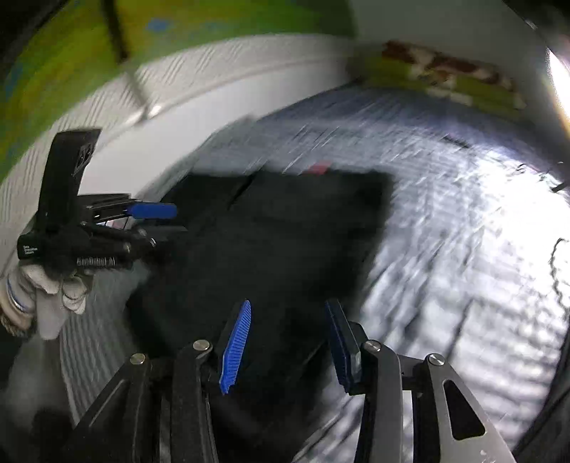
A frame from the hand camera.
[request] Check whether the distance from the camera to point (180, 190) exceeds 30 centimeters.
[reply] Yes
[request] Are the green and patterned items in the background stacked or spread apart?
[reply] The green and patterned items are stacked on top of each other.
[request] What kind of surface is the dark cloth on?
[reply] A bed with a grey cover
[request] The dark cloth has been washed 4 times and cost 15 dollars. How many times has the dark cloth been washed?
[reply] The dark cloth has been washed 4 times.
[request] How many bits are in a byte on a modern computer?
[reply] Eight bits
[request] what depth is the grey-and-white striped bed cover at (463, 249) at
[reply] 19.6 centimeters
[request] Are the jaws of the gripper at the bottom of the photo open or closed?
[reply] Open
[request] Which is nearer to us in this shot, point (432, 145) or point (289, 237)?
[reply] Point (289, 237)
